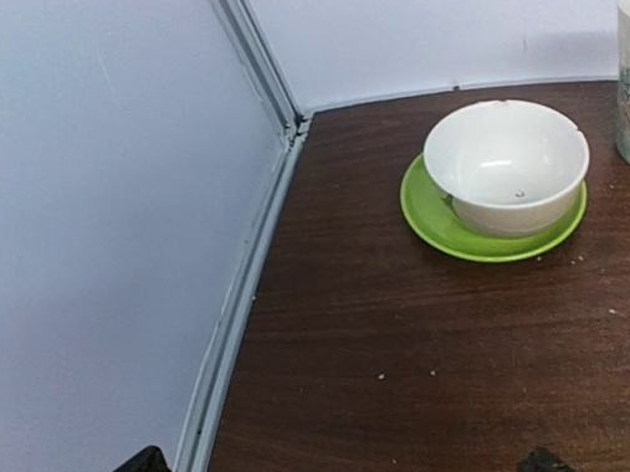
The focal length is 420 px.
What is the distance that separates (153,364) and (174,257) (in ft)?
0.290

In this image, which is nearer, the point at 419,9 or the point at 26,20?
the point at 26,20

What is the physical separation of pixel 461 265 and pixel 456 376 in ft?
0.289

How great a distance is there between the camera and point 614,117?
1.106ft

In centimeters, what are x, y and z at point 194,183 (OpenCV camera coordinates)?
(-10.9, -4.8, 36.7)

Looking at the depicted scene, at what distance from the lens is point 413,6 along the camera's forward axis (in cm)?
41.0

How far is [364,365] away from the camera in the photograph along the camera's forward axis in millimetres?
272

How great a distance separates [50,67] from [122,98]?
0.070 metres

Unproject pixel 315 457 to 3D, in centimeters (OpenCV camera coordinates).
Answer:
(-0.1, 14.1, 24.1)

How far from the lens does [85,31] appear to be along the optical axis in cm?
25.5

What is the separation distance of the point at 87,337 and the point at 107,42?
0.714 ft

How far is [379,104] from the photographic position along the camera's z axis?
480 mm

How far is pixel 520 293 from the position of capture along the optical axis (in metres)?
0.263

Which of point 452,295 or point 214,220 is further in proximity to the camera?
point 214,220

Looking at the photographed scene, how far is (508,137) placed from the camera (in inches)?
11.86

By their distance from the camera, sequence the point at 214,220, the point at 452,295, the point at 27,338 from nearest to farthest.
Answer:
1. the point at 27,338
2. the point at 452,295
3. the point at 214,220

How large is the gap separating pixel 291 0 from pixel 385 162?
0.226 metres

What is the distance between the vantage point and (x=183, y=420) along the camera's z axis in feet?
0.977

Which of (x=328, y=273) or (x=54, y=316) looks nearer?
(x=54, y=316)

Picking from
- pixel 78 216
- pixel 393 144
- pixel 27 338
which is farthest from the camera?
pixel 393 144

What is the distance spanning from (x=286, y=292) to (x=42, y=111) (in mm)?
230

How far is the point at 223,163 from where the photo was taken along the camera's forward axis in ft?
1.357

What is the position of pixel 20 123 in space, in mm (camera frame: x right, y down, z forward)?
(-179, -70, 207)
